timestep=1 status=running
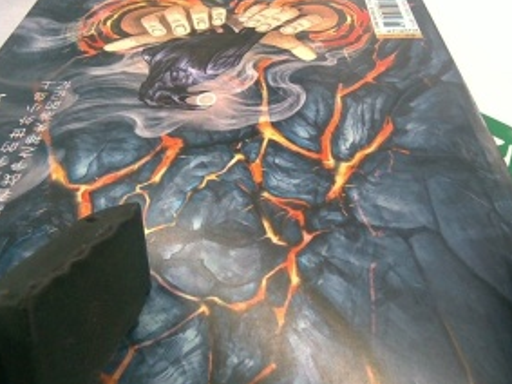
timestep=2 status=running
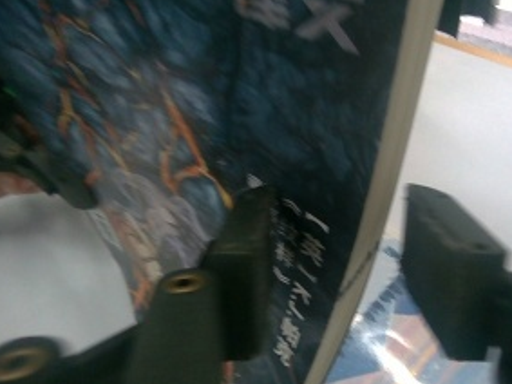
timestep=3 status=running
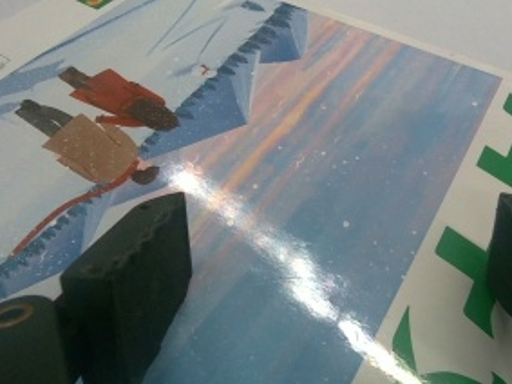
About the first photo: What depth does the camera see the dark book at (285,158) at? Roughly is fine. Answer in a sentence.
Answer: Relative to the camera, the dark book at (285,158) sits at a depth of 12 cm.
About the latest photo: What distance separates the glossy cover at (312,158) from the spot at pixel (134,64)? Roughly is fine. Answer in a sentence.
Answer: The actual distance between the glossy cover at (312,158) and the spot at pixel (134,64) is close to 8 cm.
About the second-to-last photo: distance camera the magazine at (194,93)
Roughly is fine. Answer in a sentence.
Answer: The image puts the magazine at (194,93) at a depth of 13 cm.
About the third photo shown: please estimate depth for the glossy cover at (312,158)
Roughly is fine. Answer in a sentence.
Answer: The z-distance from the camera to the glossy cover at (312,158) is 12 cm.
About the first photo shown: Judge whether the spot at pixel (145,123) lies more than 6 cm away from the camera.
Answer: yes
